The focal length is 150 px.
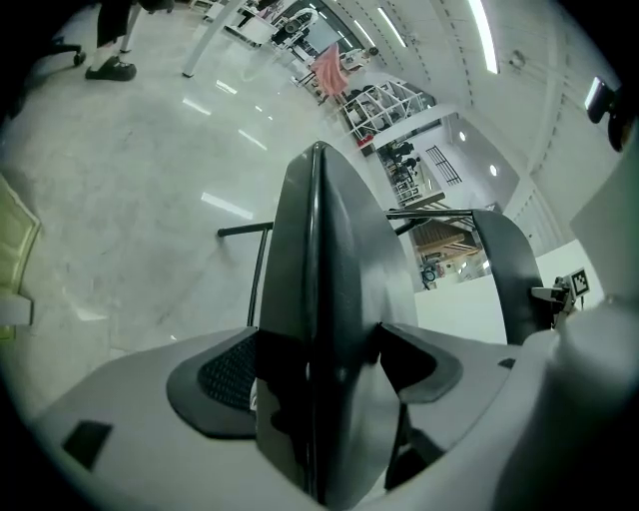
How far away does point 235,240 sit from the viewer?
457 mm

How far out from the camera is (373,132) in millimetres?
3223

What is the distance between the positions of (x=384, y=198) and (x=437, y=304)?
2350mm

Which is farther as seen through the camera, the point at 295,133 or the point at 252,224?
the point at 295,133

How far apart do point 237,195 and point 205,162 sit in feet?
0.569

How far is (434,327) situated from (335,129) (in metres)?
2.981

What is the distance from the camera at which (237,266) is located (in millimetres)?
440

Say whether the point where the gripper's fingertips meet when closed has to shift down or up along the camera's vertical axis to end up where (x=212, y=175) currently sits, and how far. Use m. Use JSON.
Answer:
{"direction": "up", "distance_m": 0.330}

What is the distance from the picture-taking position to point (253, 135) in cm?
62.9

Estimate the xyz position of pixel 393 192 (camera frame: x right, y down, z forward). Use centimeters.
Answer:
(147.1, -125.5, 279.0)

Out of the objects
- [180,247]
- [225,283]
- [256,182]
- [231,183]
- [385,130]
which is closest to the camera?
[180,247]

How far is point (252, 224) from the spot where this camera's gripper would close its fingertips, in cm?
51.8

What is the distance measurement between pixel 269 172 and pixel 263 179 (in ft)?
0.227

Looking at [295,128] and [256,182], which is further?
[295,128]

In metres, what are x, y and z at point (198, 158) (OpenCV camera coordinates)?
(-0.433, -0.337, 0.392)

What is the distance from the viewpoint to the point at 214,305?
35.2 cm

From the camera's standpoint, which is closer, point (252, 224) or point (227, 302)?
point (227, 302)

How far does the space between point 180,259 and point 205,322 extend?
177mm

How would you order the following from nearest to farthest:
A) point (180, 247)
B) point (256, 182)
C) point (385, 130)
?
1. point (180, 247)
2. point (256, 182)
3. point (385, 130)

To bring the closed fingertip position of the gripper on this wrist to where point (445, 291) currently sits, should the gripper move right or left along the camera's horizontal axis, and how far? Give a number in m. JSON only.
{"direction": "right", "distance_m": 1.086}

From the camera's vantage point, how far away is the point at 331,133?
1796mm

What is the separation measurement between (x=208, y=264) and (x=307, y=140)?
123.8 centimetres

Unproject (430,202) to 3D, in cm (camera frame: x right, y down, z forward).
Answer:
(331.0, -156.7, 388.4)

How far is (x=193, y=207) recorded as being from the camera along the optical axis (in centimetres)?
36.5

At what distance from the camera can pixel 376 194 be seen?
8.941ft

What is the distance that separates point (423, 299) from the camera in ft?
3.925

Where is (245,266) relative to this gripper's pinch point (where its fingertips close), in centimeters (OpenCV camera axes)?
(-25.6, -1.0, 35.1)
